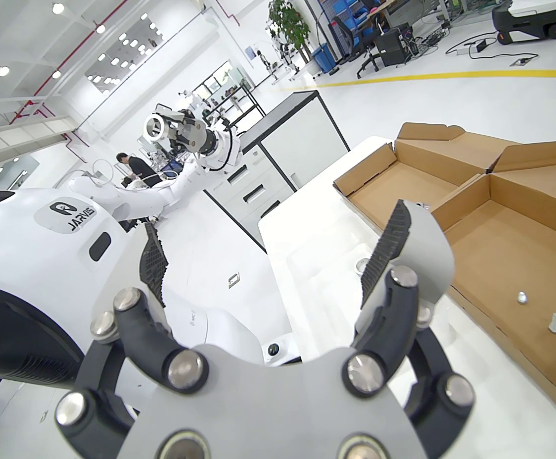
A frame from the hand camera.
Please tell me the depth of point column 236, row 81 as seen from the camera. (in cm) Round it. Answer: 531 centimetres.
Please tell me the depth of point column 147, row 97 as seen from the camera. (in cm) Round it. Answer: 529 centimetres.
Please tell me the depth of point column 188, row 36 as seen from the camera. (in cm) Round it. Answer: 488 centimetres.
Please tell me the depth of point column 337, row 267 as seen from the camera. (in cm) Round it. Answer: 60 centimetres.
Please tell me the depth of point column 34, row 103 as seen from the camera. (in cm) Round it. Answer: 477 centimetres.
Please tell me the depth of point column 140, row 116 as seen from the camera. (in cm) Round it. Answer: 542 centimetres.
